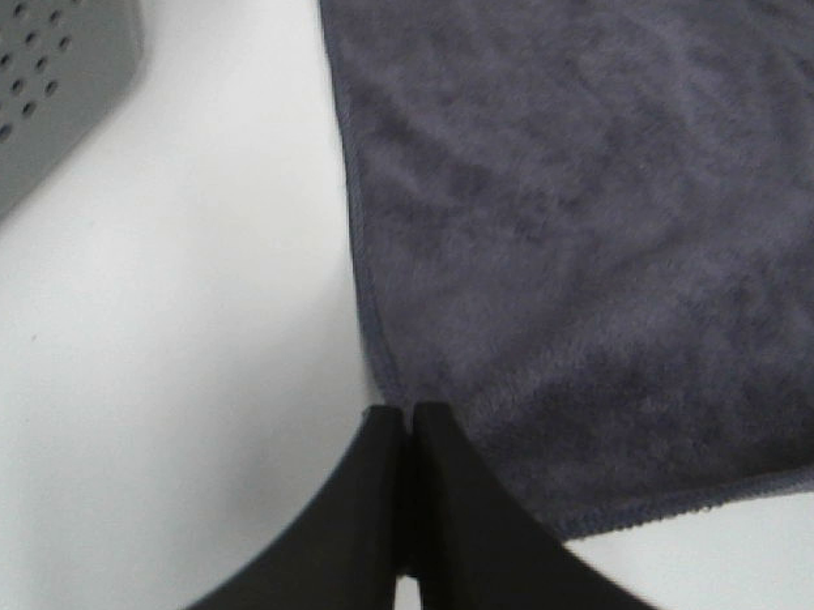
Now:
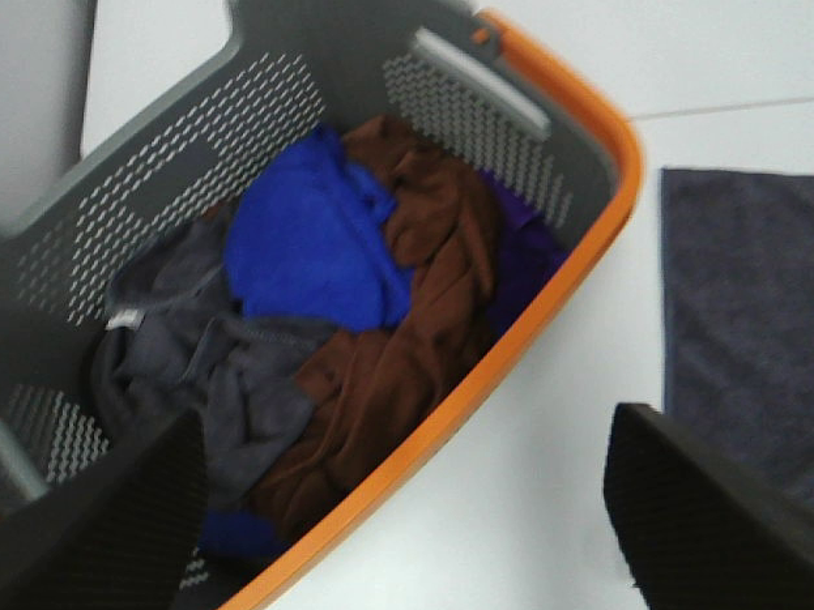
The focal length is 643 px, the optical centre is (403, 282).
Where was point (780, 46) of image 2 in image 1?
out of view
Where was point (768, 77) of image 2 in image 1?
out of view
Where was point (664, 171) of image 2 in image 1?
out of view
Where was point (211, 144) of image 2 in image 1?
out of view
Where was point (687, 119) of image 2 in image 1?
out of view
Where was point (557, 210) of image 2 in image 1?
out of view
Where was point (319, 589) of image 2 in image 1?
out of view
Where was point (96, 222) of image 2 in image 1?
out of view
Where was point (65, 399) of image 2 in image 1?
out of view
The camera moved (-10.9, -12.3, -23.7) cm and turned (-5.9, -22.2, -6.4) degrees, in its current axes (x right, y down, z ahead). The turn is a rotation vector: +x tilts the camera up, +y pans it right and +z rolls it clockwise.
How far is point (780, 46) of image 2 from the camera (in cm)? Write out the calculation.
In image 1: out of view, so can't triangulate
Depth ~ 55.0 cm
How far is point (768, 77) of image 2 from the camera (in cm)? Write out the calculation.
In image 1: out of view, so can't triangulate
Depth ~ 54.1 cm
